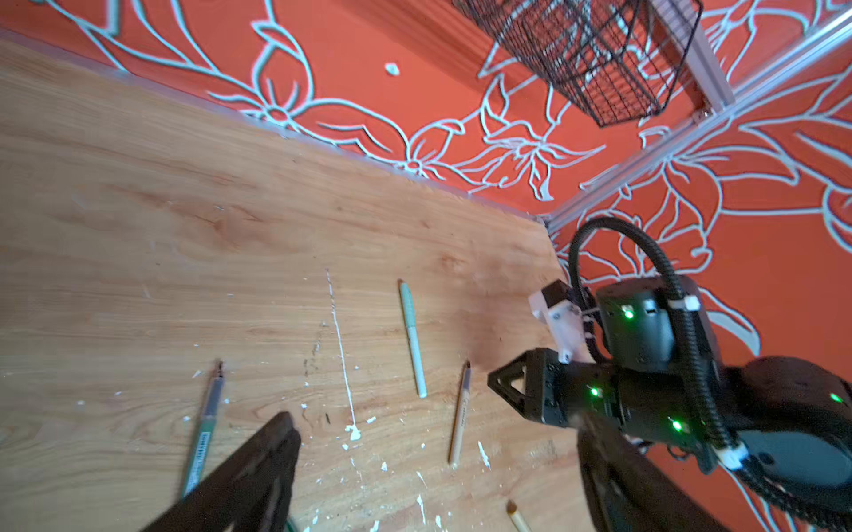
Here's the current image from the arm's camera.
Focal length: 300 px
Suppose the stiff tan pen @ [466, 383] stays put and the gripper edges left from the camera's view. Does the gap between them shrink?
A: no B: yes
A
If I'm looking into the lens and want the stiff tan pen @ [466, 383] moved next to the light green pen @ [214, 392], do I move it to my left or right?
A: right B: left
A
